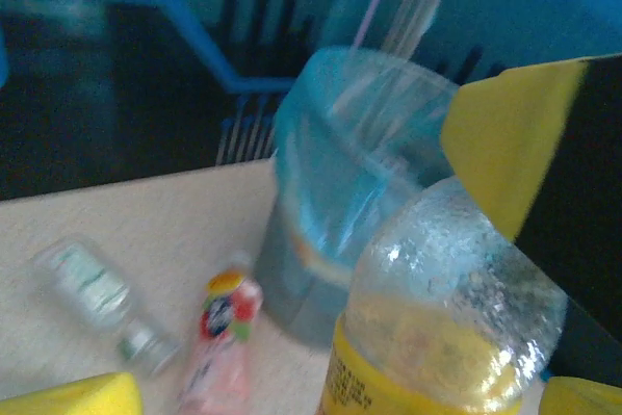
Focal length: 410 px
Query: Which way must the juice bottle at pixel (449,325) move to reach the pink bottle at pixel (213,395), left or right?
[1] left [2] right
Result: 1
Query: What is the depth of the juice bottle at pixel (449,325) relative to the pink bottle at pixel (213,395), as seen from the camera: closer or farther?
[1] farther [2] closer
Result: 2
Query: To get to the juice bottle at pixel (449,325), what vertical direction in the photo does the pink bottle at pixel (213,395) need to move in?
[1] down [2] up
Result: 2
